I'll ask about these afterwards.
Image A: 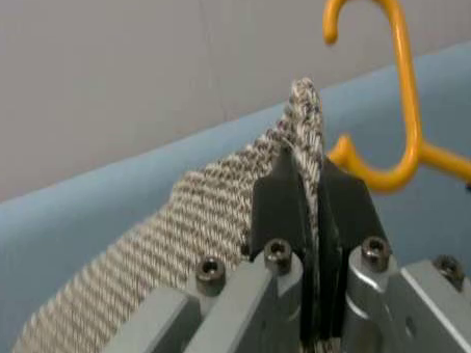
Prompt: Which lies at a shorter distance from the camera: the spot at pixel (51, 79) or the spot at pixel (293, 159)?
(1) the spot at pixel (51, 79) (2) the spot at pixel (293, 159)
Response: 2

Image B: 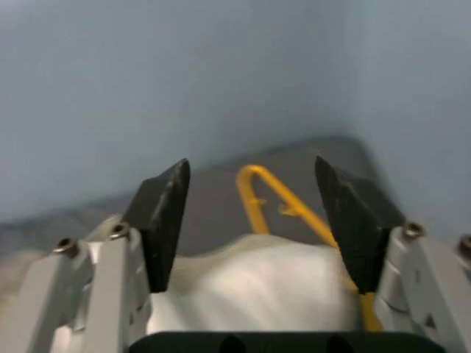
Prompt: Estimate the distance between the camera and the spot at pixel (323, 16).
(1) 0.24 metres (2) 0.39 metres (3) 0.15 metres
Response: 2

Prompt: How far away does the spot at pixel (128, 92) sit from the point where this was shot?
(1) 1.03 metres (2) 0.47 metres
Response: 2

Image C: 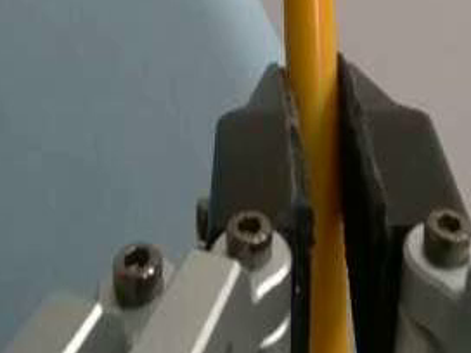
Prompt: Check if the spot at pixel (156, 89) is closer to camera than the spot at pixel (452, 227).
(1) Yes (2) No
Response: 2

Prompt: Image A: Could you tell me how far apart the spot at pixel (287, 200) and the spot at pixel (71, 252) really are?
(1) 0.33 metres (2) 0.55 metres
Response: 2

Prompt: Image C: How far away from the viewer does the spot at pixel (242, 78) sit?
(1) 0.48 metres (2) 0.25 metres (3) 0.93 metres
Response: 1

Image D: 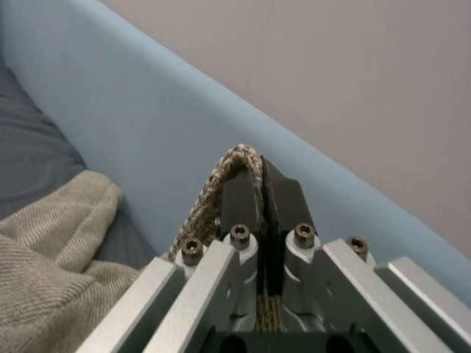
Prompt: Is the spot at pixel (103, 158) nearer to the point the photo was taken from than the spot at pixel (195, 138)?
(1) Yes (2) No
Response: 2

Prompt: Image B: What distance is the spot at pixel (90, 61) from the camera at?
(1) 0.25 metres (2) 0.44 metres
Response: 2

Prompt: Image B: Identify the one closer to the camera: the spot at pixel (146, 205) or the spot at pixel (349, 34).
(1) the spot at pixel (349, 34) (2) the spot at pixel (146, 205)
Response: 2

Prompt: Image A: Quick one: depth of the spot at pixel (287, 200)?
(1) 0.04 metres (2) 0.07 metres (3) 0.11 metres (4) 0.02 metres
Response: 3

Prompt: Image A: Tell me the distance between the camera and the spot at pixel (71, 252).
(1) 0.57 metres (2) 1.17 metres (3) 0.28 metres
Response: 1

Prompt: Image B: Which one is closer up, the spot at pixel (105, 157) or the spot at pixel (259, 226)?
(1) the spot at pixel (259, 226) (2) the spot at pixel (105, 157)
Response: 1

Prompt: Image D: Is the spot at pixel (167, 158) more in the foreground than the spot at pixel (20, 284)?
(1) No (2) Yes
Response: 1

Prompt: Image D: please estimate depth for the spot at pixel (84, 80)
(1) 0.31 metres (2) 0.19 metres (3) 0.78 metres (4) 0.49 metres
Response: 3

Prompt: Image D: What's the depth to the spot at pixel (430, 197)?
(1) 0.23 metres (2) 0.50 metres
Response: 2

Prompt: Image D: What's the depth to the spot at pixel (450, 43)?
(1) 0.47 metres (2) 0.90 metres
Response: 1

